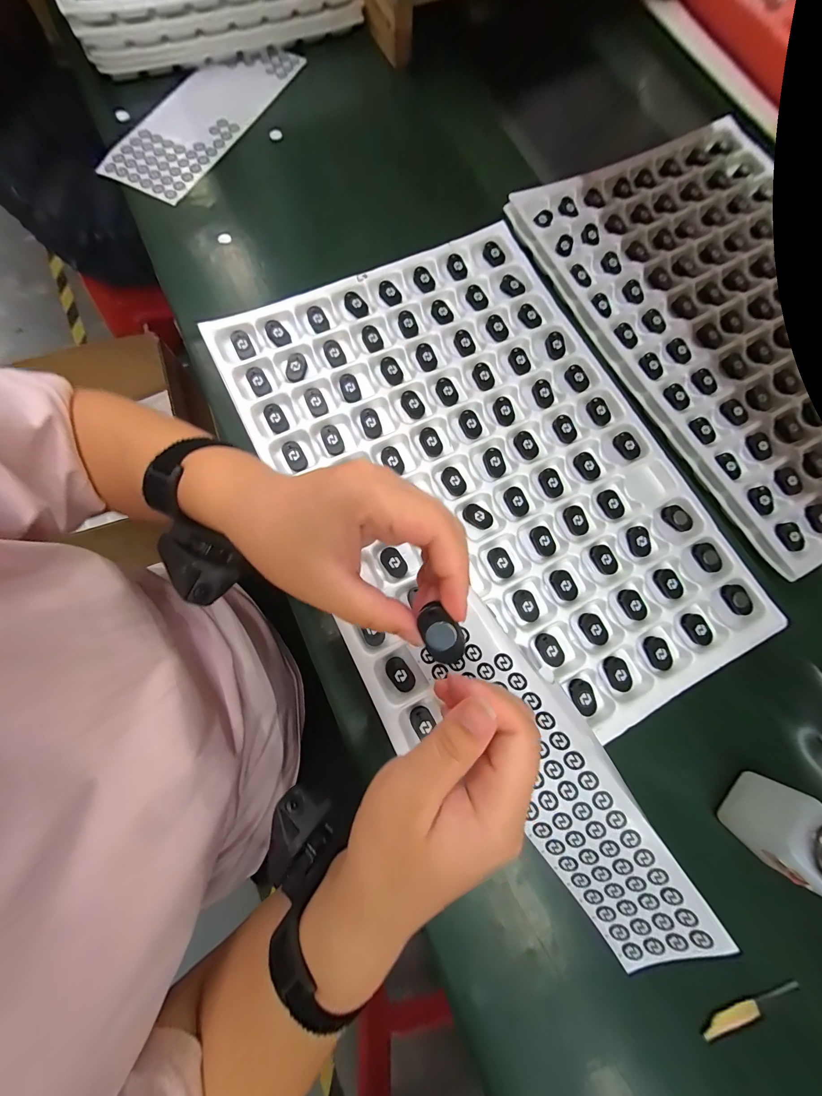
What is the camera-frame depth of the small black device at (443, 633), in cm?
16.0
